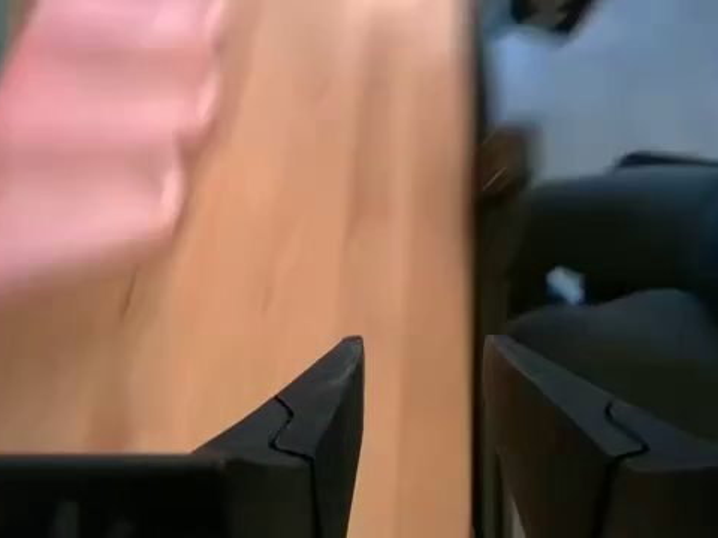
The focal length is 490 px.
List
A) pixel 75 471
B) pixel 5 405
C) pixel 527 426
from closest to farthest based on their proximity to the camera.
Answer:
pixel 75 471, pixel 527 426, pixel 5 405

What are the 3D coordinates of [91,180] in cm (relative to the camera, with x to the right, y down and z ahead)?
(-18.5, -6.2, 33.8)

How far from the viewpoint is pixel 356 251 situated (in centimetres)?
36.3

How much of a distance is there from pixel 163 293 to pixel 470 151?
0.908 ft

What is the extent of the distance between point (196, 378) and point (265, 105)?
0.222 meters

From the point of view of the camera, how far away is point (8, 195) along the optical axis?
0.322 metres

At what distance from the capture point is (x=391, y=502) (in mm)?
302

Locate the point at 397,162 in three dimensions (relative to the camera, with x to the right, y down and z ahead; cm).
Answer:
(3.2, -8.9, 40.3)

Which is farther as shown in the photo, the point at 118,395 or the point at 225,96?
the point at 225,96

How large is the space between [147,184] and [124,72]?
0.098 meters

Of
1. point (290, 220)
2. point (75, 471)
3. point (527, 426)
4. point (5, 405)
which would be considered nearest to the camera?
point (75, 471)

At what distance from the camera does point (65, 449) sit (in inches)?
10.85

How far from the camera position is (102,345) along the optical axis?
30.1 centimetres

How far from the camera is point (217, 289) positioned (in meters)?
0.329

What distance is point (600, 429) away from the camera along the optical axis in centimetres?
6.4

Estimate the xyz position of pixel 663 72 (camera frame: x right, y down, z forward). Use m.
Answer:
(1.112, -0.719, 1.741)

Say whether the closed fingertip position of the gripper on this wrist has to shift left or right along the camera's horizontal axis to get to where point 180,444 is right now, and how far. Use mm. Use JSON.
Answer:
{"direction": "left", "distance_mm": 119}

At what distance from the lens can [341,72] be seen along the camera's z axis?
42.6cm

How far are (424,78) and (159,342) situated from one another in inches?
12.64

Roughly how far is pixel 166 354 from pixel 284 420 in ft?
0.874

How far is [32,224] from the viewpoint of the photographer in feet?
1.044

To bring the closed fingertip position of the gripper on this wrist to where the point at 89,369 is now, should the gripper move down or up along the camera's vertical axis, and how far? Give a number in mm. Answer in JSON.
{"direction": "down", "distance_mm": 41}

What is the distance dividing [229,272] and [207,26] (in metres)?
0.217

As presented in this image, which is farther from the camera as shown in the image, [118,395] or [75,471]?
[118,395]

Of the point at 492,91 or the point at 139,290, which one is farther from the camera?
the point at 492,91

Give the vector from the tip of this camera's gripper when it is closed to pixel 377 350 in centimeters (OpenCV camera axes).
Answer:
(0.1, 3.7, 22.9)

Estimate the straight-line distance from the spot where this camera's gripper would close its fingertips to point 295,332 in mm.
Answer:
229
